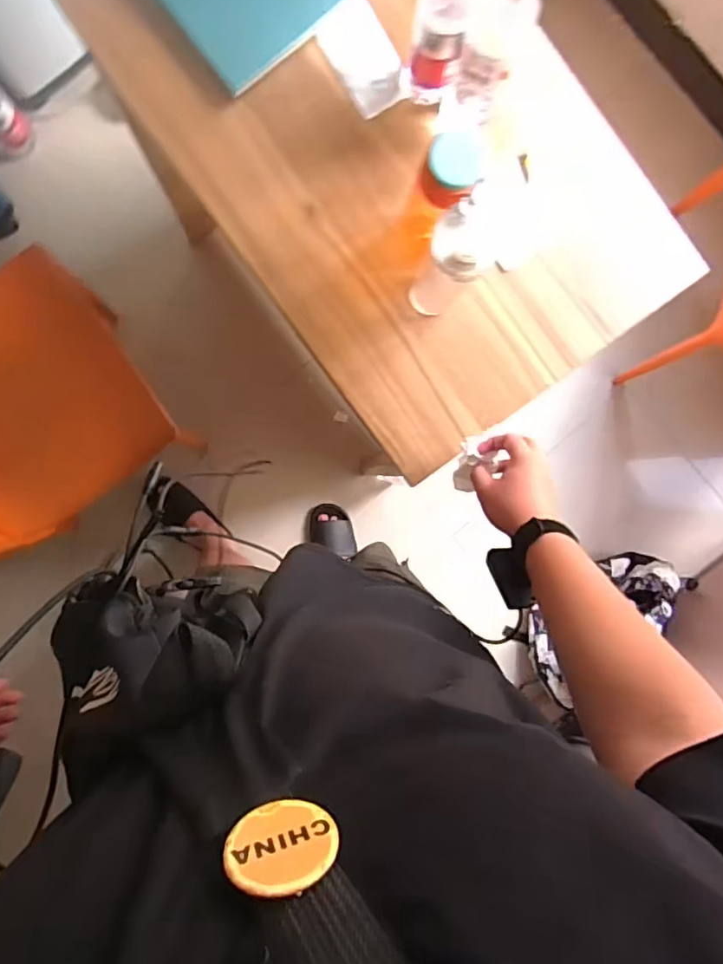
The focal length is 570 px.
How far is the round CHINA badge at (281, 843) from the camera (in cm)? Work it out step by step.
Edges: (223, 849), (339, 849)
True span: about 4.4 cm
Span in the image = 339 - 223 = 116 px
Distance = focal length * true span / span in the image = 570 * 4.4 / 116 = 21.6 cm
